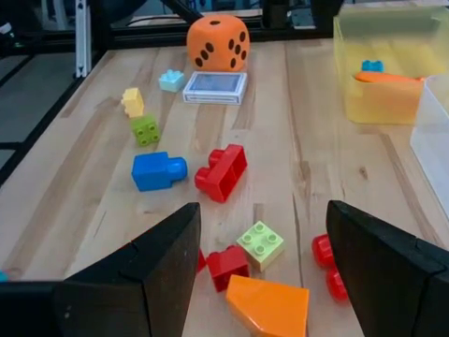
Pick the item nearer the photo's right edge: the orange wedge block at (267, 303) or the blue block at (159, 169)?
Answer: The orange wedge block
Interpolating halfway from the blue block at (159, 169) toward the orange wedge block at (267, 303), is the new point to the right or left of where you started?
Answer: Right
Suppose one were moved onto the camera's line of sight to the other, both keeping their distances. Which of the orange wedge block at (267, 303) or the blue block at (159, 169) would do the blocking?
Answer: The orange wedge block
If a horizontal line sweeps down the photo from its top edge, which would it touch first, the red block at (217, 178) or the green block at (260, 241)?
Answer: The red block
